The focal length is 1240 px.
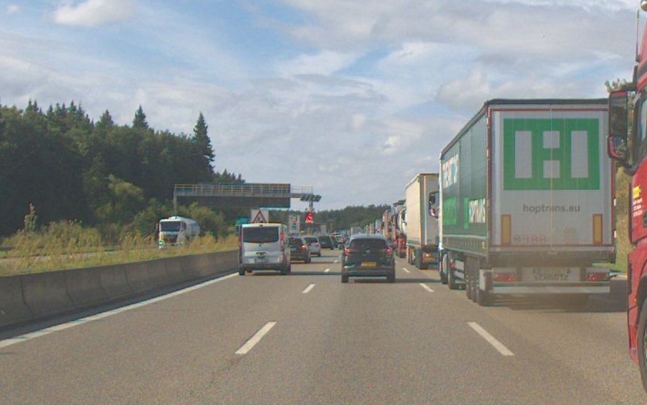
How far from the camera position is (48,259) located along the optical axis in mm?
28671

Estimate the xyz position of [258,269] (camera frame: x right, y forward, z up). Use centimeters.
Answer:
(-252, 4898, -250)

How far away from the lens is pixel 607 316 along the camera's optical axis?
23.1 m

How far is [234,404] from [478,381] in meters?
2.97

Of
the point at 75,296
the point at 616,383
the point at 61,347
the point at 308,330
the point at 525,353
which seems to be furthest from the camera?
the point at 75,296

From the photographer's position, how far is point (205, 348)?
675 inches

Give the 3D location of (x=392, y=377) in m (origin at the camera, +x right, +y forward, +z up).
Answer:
(0.76, 13.49, -1.82)

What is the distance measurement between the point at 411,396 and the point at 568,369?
9.87ft

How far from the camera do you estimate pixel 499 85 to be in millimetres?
24195

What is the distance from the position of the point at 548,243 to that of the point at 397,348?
7.94 meters

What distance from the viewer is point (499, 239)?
24.2 m

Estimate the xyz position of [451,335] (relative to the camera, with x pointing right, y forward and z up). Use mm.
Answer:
(1977, 19084, -1953)

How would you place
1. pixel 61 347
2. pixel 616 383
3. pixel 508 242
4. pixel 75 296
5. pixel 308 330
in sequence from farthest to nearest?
pixel 75 296, pixel 508 242, pixel 308 330, pixel 61 347, pixel 616 383

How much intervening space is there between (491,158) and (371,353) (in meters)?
8.57

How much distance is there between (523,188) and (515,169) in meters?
0.38

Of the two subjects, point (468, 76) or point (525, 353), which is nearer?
point (525, 353)

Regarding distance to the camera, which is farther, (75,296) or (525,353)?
(75,296)

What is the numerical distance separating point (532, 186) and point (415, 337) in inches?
253

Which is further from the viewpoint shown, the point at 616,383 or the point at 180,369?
the point at 180,369

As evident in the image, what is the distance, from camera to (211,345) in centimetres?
1771

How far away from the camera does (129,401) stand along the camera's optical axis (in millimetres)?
11721

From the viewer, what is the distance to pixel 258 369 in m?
14.5

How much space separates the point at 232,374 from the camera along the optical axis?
14.1 metres
